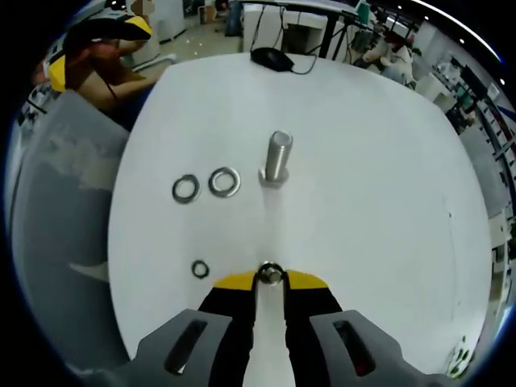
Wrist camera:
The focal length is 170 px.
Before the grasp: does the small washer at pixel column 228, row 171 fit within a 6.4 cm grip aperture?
yes
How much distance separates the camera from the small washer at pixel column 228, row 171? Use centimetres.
19.1
